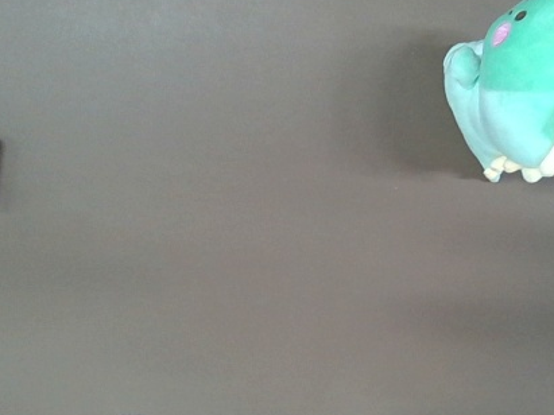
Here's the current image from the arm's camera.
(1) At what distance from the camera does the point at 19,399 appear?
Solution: 25.9 inches
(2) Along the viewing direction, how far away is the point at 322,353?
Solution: 23.0 inches
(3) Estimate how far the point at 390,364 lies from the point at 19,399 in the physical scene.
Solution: 17.9 inches
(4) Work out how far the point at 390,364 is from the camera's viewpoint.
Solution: 22.6 inches
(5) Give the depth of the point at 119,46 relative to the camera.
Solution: 21.6 inches
